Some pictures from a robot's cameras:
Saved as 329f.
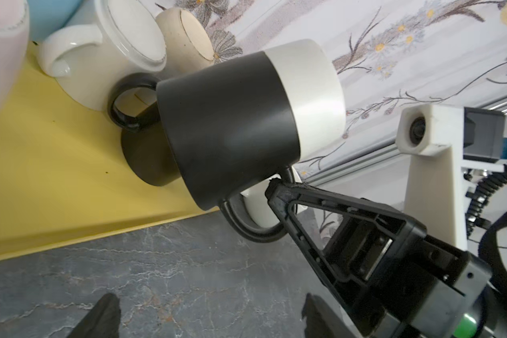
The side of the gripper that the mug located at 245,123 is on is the right.
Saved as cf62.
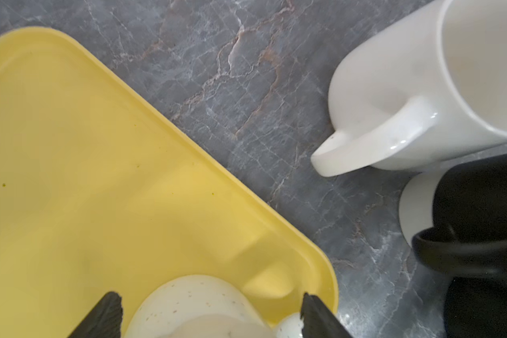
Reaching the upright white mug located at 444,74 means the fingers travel 109 millimetres right, 62 millimetres up and 65 millimetres forward.
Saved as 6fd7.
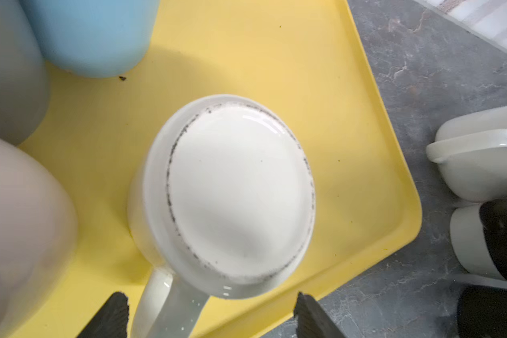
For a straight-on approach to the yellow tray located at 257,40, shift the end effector 42 millimetres right and 64 millimetres up.
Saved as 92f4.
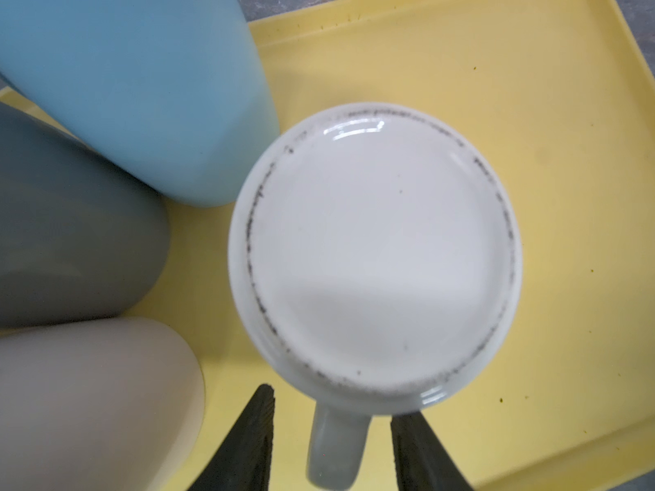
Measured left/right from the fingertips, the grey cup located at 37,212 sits 94 millimetres left.
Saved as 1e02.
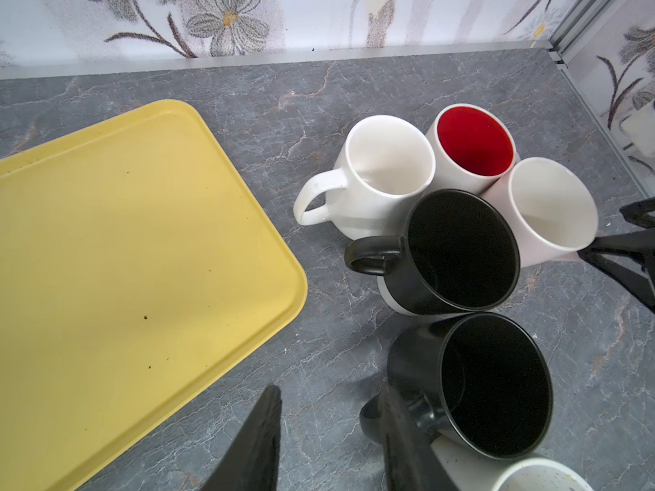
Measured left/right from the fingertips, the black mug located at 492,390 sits 131 millimetres right.
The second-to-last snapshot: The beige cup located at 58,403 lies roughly 77 millimetres from the fingertips.
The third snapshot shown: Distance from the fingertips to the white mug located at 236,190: 41 millimetres.
